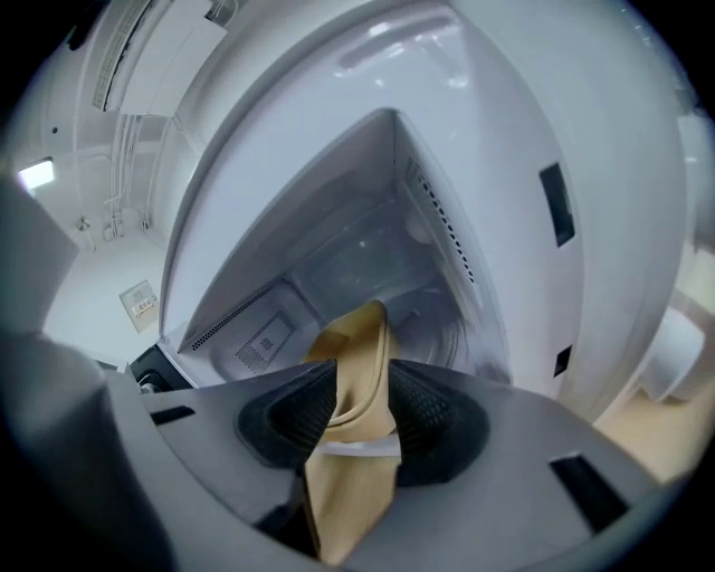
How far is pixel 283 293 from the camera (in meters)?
0.363

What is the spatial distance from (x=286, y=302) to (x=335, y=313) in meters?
0.117

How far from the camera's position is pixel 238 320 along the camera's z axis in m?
0.246

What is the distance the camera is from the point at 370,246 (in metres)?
0.331

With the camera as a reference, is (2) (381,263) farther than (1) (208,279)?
Yes

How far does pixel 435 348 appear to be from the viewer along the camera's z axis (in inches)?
7.22

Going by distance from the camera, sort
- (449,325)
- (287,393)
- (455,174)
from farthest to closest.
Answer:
(449,325)
(287,393)
(455,174)

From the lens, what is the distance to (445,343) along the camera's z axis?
0.180 meters

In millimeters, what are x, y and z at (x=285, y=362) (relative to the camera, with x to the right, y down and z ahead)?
(-142, 154, 293)

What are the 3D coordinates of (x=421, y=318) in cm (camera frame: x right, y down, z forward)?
(9.4, 5.5, 24.2)

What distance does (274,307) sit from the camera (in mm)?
336

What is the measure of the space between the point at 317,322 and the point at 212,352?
236mm

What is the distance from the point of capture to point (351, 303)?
383 millimetres

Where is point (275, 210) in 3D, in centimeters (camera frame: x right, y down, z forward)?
(-2.8, -2.4, 5.1)

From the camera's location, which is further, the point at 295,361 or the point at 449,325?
the point at 295,361

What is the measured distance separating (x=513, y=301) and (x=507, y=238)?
2.5cm

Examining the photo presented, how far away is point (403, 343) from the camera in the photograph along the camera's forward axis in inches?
8.70

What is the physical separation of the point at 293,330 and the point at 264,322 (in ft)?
0.228

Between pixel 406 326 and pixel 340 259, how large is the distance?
19.5cm

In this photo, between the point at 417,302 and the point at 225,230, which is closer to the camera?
the point at 225,230

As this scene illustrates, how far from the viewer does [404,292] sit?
327mm

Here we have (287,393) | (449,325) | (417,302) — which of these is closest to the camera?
(287,393)

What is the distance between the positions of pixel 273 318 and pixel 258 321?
0.036m
